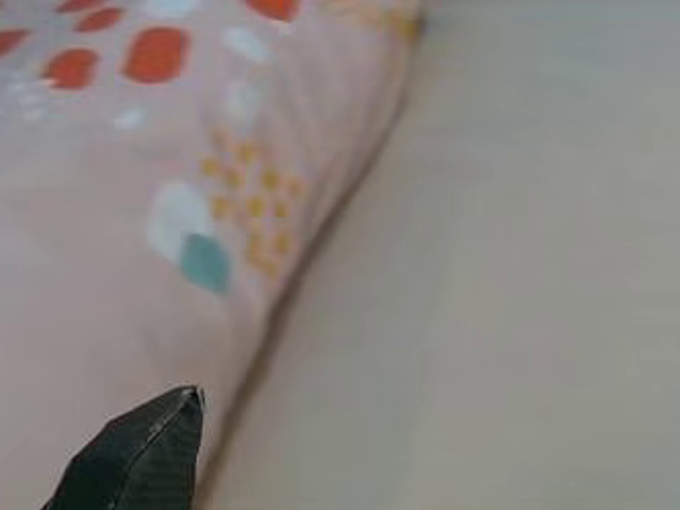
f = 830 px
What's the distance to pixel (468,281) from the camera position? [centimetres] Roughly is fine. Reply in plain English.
Relative to the camera, pixel (468,281) sits at a depth of 32 cm.
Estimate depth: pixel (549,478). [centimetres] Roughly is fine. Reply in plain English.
Looking through the camera, pixel (549,478) is about 24 cm away.
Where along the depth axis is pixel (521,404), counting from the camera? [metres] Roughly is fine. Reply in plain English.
The z-distance from the camera to pixel (521,404) is 0.26 m.
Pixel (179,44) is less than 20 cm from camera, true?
no
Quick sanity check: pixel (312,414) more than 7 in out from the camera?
yes
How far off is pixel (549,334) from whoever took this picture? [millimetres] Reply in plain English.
Measured from the camera, pixel (549,334) is 282 mm away.
